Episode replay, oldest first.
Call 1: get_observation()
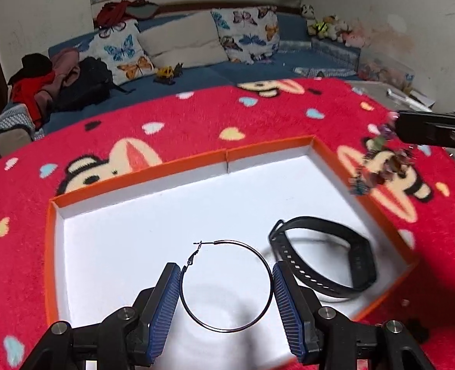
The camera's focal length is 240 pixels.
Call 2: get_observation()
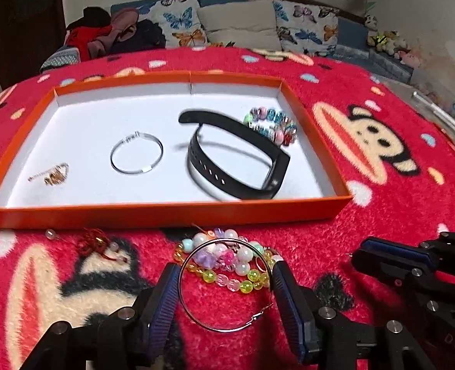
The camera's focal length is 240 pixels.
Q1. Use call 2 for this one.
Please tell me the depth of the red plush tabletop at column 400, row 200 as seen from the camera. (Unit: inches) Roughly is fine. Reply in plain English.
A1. The red plush tabletop at column 400, row 200 sits about 8 in away.

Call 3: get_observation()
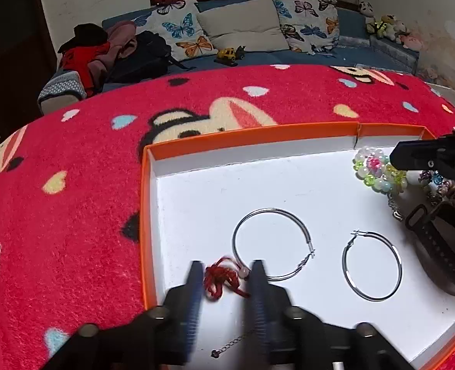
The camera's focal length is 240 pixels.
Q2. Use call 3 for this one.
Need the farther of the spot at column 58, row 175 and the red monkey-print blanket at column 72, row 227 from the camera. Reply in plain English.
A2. The spot at column 58, row 175, by depth.

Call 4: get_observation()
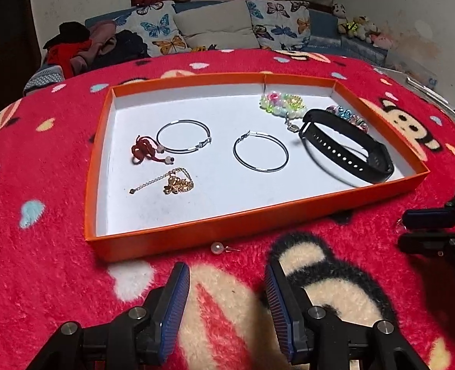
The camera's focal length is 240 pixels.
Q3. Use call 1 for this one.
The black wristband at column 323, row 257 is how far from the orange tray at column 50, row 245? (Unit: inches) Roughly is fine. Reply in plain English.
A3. Looks like 9 in.

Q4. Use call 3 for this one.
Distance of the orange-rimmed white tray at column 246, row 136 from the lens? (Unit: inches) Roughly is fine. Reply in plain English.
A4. I'd say 7 in.

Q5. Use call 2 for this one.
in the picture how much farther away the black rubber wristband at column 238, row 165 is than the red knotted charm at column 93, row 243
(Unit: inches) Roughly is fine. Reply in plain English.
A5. My estimate is 3 in.

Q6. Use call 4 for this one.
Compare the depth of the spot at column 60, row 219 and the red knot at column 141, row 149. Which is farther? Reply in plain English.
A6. I think the red knot at column 141, row 149.

